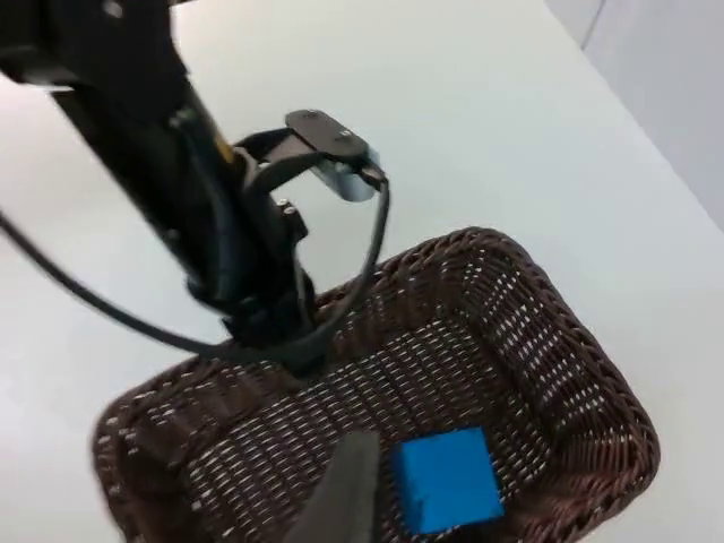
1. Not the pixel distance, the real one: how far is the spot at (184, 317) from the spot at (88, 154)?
19.2 cm
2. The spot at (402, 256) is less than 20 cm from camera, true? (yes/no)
no
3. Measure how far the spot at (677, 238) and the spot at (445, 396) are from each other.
28.0 cm
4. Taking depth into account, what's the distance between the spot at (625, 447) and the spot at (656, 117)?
37.2 cm
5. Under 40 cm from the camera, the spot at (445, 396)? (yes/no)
no
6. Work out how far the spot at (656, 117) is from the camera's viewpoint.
66.9 cm
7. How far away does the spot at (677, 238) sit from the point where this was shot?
63.9 cm
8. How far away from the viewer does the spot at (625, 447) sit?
43.8 cm
